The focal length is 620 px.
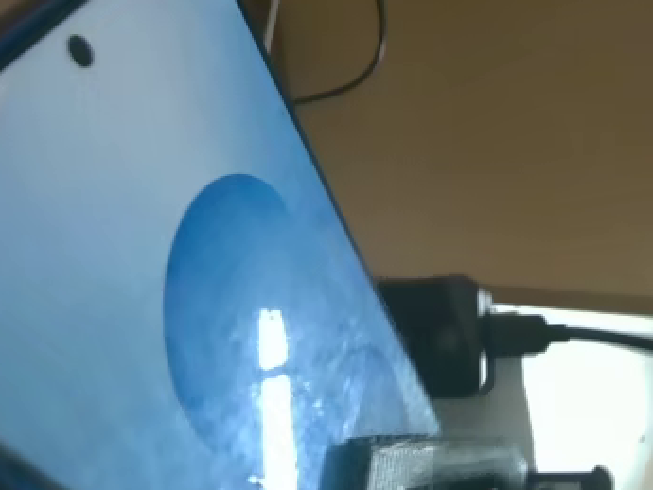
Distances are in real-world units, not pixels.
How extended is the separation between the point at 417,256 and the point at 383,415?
0.83 metres

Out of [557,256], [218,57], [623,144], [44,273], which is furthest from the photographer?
[557,256]

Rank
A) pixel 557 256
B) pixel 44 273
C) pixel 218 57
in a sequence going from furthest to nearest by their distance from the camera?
1. pixel 557 256
2. pixel 218 57
3. pixel 44 273

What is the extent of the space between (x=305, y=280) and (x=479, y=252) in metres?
0.84

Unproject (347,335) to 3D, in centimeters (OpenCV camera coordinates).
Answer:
(0.5, 1.9, 12.8)

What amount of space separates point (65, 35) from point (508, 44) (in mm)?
734

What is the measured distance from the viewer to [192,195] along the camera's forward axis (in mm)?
87

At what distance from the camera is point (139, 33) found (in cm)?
8.2

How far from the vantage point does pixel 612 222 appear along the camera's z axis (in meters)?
0.82

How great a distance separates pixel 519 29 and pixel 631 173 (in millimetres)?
246

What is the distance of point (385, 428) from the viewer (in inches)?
5.61

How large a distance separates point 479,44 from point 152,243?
2.402ft

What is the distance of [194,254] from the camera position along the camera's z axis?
0.285 feet

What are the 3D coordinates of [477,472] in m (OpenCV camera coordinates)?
(0.040, 0.060, 0.158)

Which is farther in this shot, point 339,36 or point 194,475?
point 339,36

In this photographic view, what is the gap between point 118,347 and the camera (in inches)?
2.89

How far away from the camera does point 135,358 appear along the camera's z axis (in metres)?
0.07

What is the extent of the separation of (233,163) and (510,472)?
4.85 inches

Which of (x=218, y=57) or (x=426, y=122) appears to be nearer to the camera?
(x=218, y=57)

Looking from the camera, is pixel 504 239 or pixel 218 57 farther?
pixel 504 239

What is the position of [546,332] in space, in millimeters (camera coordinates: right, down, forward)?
(81, 32, 217)

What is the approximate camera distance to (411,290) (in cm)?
22.6

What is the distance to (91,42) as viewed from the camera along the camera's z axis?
0.246ft
